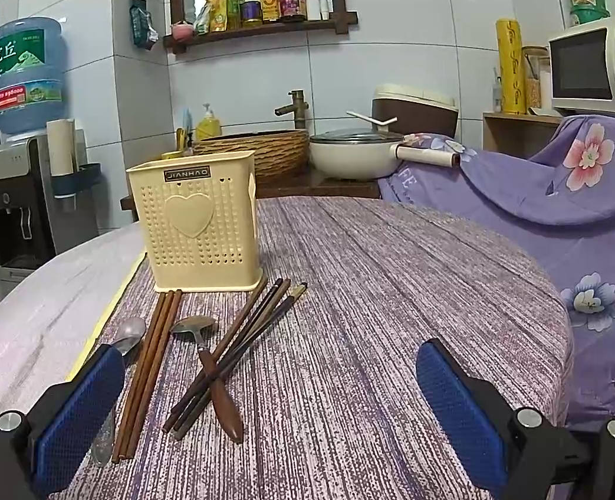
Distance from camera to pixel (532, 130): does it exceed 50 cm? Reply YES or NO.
YES.
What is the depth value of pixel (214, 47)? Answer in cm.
126.0 cm.
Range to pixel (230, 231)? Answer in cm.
39.0 cm.
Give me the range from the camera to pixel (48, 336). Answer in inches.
12.3 in.
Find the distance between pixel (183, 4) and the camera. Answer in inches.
46.7 in.
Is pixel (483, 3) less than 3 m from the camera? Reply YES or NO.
YES.
